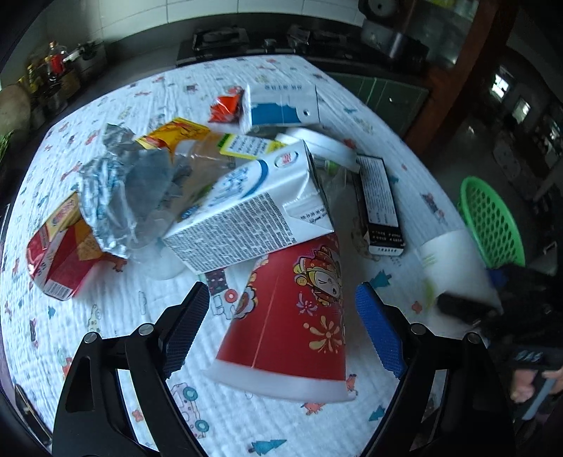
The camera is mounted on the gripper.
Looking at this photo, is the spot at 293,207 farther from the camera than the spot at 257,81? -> No
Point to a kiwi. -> Not found
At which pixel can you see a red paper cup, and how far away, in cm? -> 291,308, 10.4 cm
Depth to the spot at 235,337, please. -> 9.8 cm
